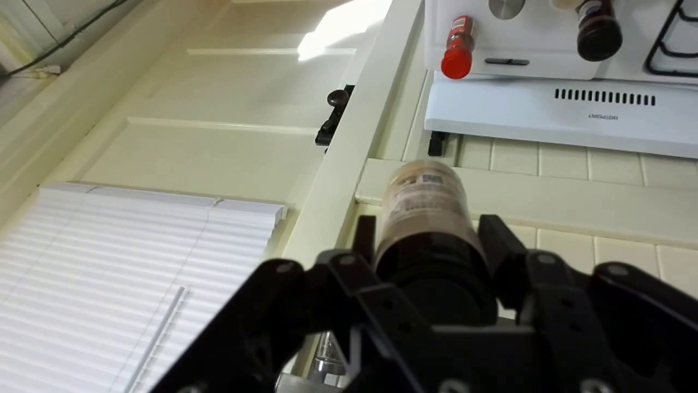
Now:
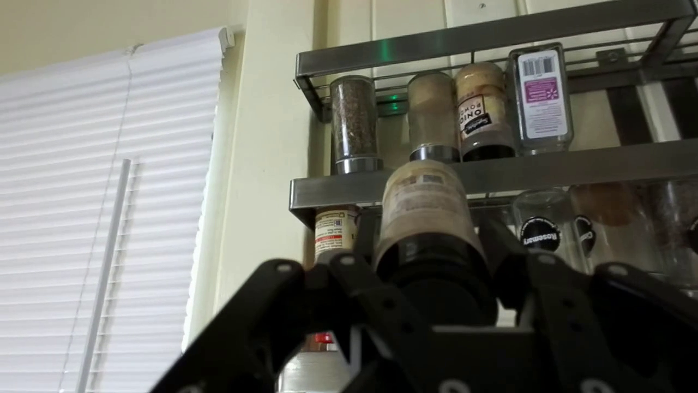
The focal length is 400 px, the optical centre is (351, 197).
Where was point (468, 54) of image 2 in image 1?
hidden
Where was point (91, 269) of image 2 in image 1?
[127, 365]
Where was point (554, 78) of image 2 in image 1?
hidden
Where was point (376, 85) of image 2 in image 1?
hidden
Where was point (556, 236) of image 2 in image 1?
out of view
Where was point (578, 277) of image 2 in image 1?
on the gripper
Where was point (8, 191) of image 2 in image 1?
[92, 280]
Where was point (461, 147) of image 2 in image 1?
hidden
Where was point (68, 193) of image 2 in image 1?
[133, 297]
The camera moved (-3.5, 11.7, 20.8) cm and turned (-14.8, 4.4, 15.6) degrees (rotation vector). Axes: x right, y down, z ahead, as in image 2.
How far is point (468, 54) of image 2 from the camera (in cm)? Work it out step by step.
In image 1: hidden, so can't triangulate
Estimated depth ~ 35.4 cm
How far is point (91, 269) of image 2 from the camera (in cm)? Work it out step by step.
In image 1: (127, 365)
Lens distortion: small
Without the rotation = (127, 365) rotated by (14.8, -4.4, -15.6) degrees = (146, 312)
Parallax in x = 146 - 91 = 55 px
Pixels from centre = 146 - 351 = -205 px
Depth = (focal length * move right - pixels from centre * move ahead) / parallax = (400 * (-3.5) - (-205) * 20.8) / 55 = (-1400 - (-4264)) / 55 = 2864 / 55 = 52.1 cm
